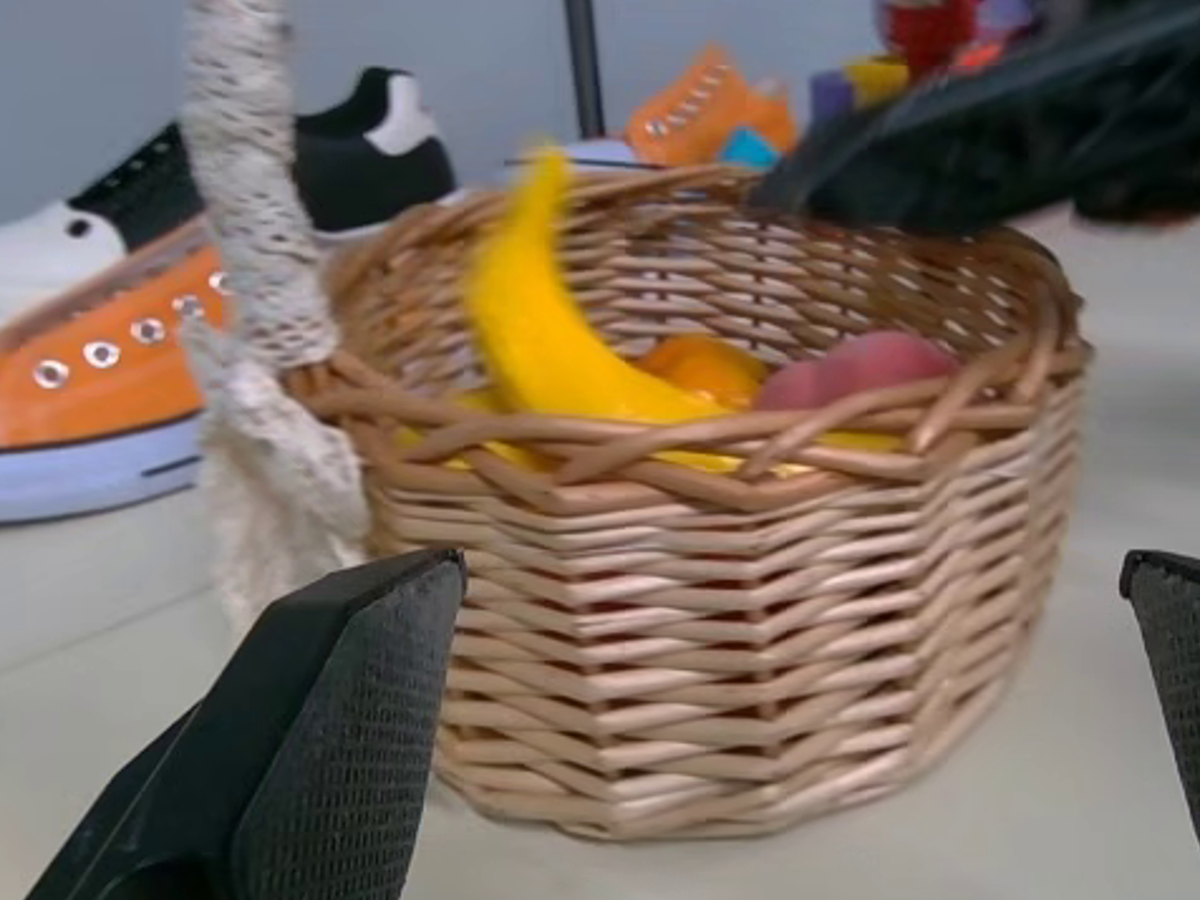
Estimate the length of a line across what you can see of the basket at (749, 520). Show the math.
Actual size ≈ 19.2 cm
Edge pixels: (209, 419), (1049, 577)
Apparent size = √((1049 - 209)² + (577 - 419)²) = 855 px
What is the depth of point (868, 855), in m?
0.209
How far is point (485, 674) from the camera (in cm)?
20.3
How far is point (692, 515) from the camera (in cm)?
17.7
